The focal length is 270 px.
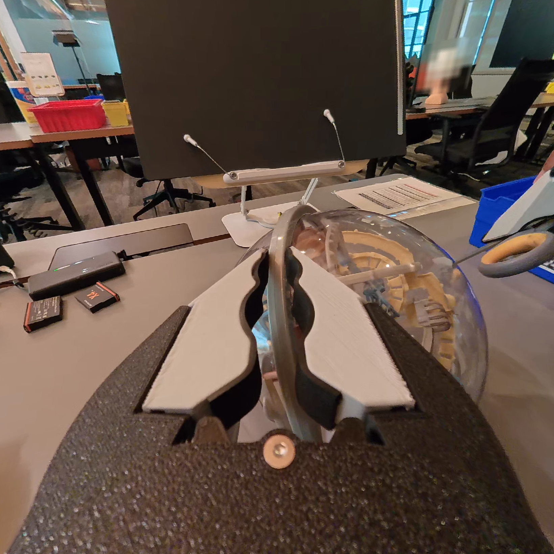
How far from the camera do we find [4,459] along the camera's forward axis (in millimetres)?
249

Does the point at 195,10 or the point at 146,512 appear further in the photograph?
the point at 195,10

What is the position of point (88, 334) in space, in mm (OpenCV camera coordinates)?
(-251, 77, 367)

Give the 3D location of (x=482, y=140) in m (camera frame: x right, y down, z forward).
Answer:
(1.442, -0.950, 1.894)

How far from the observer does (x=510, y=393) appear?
11.02 inches

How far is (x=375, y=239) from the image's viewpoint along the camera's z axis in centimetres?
17.7

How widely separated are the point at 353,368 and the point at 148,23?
54.1 centimetres

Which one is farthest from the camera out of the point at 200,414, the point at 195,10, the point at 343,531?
the point at 195,10

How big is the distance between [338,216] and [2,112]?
2.56m

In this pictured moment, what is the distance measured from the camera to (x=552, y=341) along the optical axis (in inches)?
12.97

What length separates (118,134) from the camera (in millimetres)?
1397

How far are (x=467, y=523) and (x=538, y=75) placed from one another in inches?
102.75

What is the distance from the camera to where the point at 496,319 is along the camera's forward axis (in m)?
0.36

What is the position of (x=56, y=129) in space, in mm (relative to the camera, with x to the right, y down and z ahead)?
(-1076, -715, 1350)

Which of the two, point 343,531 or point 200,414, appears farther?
point 200,414

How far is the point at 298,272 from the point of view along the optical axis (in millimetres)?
117

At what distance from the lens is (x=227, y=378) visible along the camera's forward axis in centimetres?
7.0

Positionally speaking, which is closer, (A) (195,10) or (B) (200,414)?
(B) (200,414)

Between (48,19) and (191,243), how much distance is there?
299.21 inches

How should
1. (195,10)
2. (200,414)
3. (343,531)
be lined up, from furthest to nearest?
1. (195,10)
2. (200,414)
3. (343,531)

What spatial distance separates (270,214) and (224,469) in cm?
61.3

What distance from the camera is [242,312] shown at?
91mm

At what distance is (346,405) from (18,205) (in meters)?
3.69
